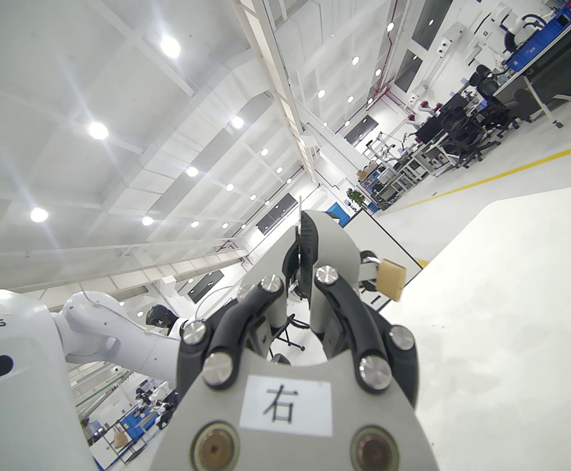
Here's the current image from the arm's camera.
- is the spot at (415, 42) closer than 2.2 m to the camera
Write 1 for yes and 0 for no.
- 0
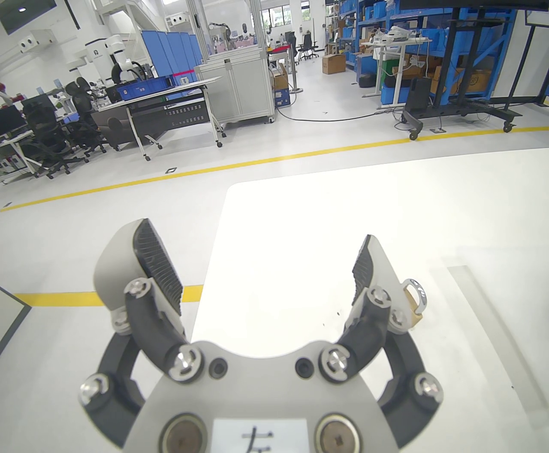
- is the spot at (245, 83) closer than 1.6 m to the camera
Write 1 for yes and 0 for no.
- 0
